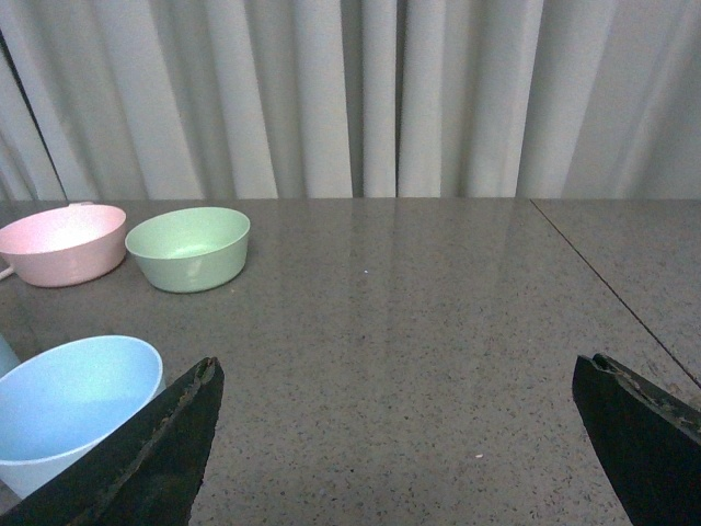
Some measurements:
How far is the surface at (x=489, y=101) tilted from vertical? Around 3 degrees
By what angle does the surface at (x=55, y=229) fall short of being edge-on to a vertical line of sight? Around 27 degrees
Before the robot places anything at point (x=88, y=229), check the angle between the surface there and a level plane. Around 59 degrees
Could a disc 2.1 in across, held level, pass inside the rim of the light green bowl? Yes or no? Yes
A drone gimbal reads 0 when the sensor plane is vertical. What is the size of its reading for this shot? Around 29 degrees
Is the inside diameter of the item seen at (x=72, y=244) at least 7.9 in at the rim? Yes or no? No
